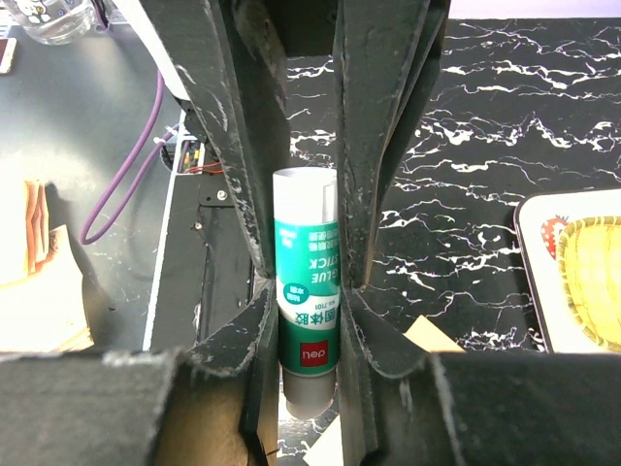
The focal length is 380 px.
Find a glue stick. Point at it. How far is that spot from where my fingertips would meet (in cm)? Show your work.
Where the fingertips would meet: at (309, 286), depth: about 14.9 cm
Glue stick: at (305, 191), depth: about 9.7 cm
Forward = object depth - fingertip depth = 9.7 - 14.9 = -5.2 cm
Right of the fingertips: about -0.1 cm
Down from the fingertips: about -3.1 cm
Straight-line distance = sqrt(forward^2 + right^2 + down^2) = sqrt((-5.2)^2 + (-0.1)^2 + (-3.1)^2) = 6.1 cm
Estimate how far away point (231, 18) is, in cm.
8.4
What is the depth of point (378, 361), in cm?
7.3
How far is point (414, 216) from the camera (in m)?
0.525
